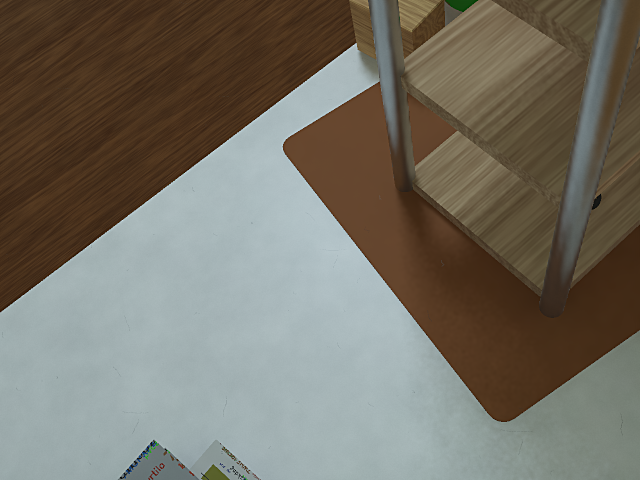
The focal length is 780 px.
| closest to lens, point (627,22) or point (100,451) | point (627,22) |
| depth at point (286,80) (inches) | 47 |
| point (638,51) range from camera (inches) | 23 |
